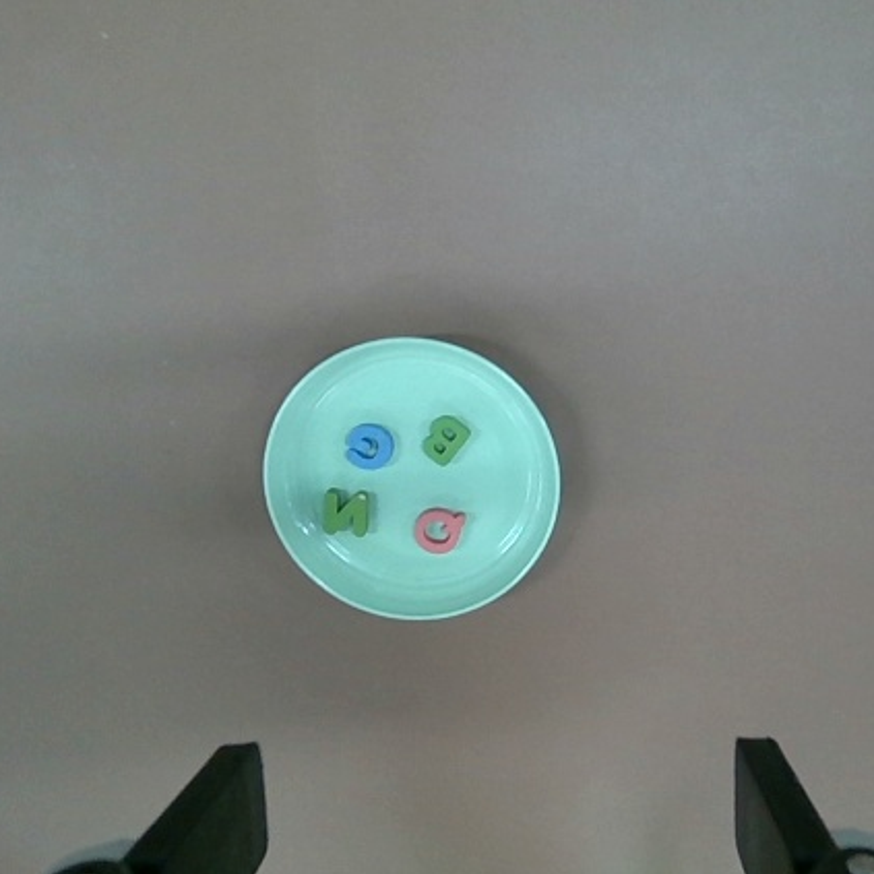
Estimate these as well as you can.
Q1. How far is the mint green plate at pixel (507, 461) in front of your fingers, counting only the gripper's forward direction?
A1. Something like 39.2 centimeters.

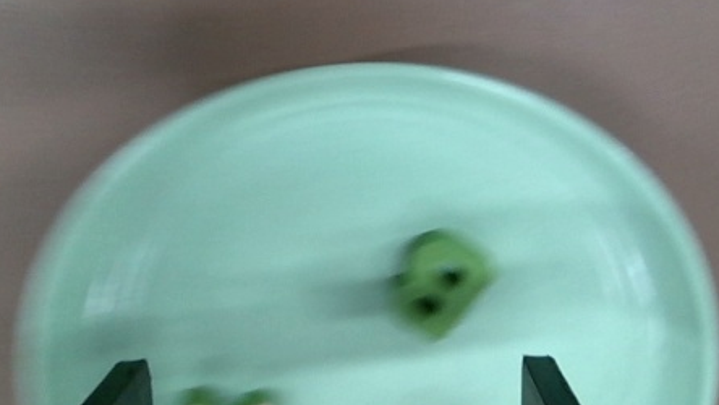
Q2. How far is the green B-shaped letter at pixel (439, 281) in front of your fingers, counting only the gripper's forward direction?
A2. Something like 2.4 centimeters.

